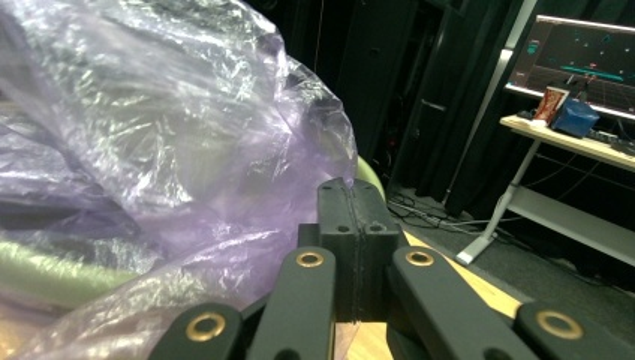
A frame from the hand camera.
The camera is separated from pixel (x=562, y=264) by 1.81 metres.
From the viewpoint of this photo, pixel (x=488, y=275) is 1.61 metres away.
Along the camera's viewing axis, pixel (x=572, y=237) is 1.62 metres out.
